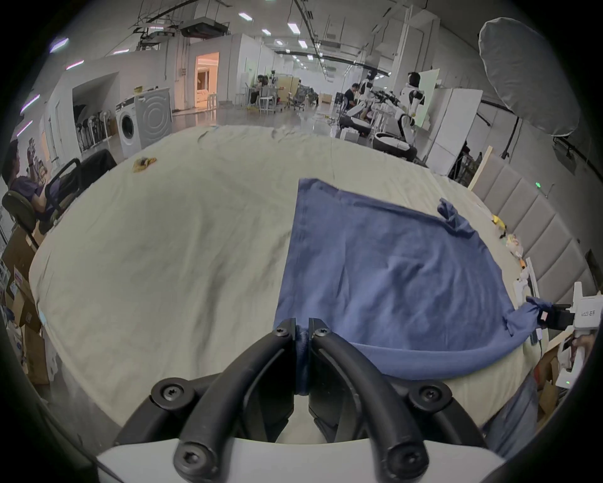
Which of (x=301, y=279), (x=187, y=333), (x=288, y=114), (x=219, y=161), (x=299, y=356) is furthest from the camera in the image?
(x=288, y=114)

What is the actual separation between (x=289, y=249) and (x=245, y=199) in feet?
0.51

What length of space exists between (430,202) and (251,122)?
384.0 cm

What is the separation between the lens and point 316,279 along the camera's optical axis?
24.4cm

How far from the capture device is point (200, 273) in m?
0.22

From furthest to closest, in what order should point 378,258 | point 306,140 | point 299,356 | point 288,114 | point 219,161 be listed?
point 288,114, point 306,140, point 219,161, point 378,258, point 299,356

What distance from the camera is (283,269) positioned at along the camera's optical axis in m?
0.25

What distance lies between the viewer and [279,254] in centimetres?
26.3

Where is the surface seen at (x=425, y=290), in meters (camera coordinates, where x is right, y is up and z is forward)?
(0.216, -0.083, 0.258)

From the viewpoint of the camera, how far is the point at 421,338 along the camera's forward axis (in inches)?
7.73

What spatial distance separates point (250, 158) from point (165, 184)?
0.841 feet

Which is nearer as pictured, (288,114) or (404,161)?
(404,161)

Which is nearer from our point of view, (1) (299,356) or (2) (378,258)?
(1) (299,356)

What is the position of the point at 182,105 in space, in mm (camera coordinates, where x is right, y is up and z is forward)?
(-4334, 4950, 4242)

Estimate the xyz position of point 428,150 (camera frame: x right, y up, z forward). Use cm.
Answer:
(246.3, 179.2, 262.0)

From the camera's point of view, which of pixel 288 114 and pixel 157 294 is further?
pixel 288 114

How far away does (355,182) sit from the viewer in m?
0.47

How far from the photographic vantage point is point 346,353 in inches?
2.68

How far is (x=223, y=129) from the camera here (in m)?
0.74

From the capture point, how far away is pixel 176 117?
3688 millimetres

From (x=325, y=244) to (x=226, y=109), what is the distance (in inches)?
247.19

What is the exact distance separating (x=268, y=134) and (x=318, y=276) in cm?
73.5

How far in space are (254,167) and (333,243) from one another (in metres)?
0.31
